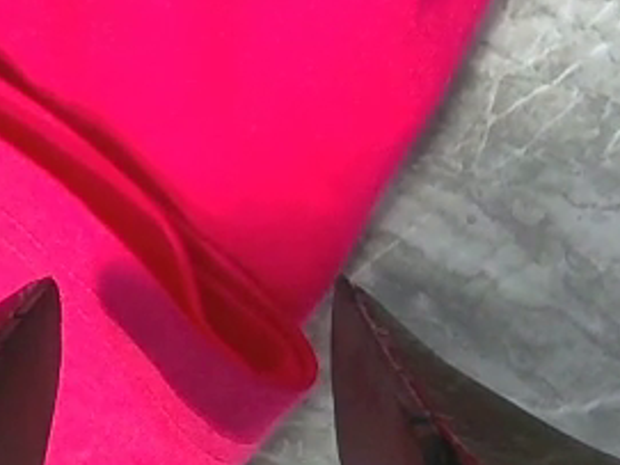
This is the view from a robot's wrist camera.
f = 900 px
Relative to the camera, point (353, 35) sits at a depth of 13 centimetres.
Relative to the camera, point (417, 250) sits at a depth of 15 centimetres.
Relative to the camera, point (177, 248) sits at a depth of 15 centimetres.
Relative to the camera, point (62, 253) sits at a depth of 16 centimetres.
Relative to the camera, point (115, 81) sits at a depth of 15 centimetres.
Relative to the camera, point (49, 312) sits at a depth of 14 centimetres.
